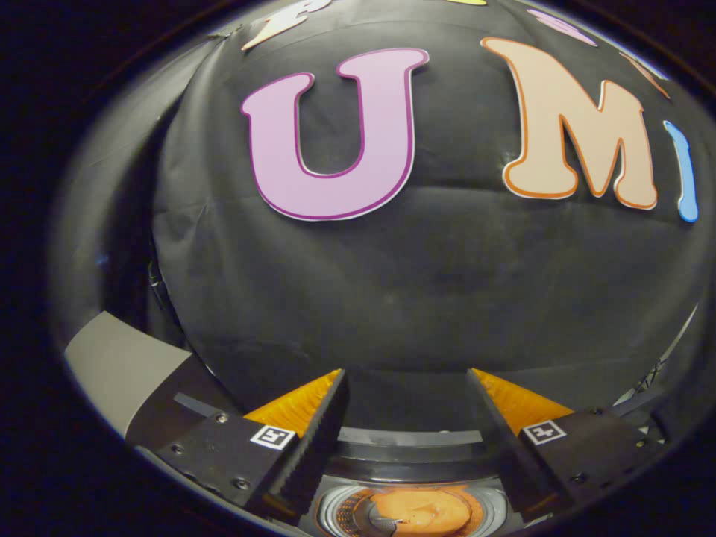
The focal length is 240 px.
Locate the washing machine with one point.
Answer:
[405,448]

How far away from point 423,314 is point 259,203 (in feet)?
1.10

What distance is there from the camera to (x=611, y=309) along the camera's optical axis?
23.9 centimetres

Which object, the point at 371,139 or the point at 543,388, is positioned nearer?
the point at 371,139

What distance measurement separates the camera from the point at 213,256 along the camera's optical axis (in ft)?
1.52

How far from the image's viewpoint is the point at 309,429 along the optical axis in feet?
0.25

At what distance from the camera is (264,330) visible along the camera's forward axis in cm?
49.0

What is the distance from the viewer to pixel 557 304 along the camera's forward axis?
0.898ft

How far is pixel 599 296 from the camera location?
0.24 m

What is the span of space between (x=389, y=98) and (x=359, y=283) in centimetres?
30.0

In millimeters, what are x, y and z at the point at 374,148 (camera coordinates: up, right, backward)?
(171, 13, -269)

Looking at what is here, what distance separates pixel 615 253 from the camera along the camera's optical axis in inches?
8.22

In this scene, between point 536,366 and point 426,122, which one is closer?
point 426,122

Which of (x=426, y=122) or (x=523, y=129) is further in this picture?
(x=426, y=122)

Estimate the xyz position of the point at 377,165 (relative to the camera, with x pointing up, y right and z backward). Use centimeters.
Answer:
(14.7, 1.9, -27.8)

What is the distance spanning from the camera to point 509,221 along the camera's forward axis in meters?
0.26

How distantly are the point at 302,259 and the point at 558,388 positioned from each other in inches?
23.43

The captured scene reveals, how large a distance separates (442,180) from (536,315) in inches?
10.54
